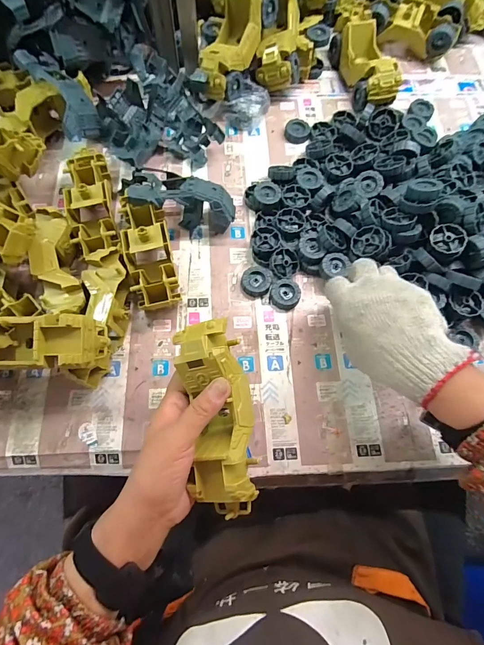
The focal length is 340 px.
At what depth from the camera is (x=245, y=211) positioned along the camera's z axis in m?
0.500

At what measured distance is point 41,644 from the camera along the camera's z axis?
0.724 feet

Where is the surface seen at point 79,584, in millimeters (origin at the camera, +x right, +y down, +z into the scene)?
(-124, 200, 242)

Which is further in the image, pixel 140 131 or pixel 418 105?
pixel 418 105

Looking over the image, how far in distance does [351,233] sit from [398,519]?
14.32 inches

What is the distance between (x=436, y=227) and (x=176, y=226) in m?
0.335

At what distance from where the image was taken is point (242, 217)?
49.7 cm

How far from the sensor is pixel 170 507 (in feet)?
0.862

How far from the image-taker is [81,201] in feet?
1.466

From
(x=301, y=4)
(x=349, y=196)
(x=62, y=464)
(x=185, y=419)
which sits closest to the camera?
(x=185, y=419)

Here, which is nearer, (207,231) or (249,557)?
(249,557)

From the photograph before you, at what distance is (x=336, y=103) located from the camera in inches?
23.24

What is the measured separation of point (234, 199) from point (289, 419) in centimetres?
32.0

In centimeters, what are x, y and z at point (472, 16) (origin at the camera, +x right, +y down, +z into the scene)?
(37.9, -50.4, 61.4)

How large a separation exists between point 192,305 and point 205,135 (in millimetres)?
266

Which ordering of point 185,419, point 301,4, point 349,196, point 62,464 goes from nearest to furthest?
point 185,419 → point 62,464 → point 349,196 → point 301,4

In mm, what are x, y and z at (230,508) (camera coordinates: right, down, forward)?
(-11, 170, 300)

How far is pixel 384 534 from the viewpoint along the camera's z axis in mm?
406

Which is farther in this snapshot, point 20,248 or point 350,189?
point 350,189

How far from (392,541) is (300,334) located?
27.2 cm

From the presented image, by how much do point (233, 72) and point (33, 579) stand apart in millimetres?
648

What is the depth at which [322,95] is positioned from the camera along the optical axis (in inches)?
23.38

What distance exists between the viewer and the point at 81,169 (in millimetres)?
474
